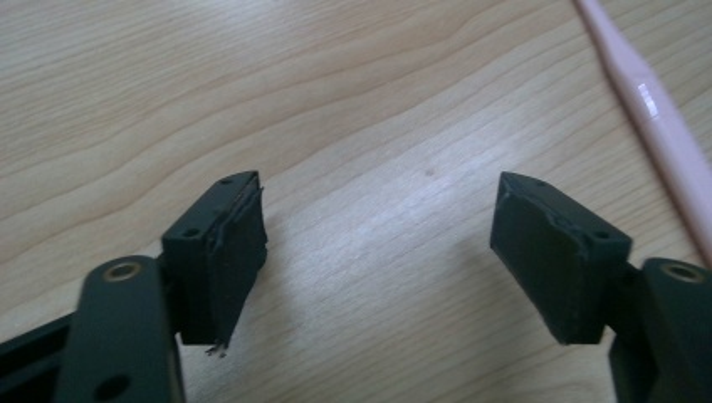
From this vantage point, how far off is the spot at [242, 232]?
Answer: 8.6 centimeters
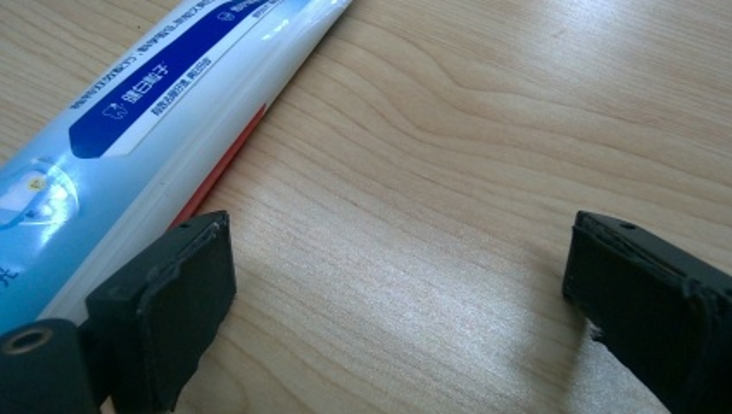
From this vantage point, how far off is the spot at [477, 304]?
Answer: 9.9 centimeters
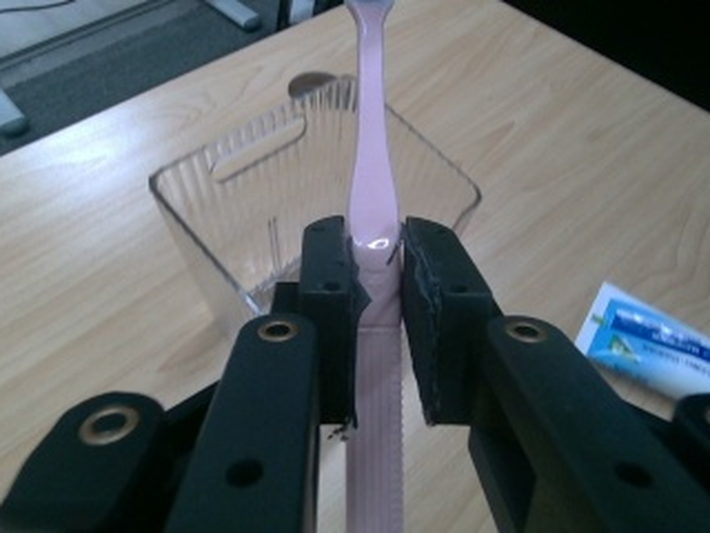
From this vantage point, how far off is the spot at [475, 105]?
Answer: 40.7 centimeters
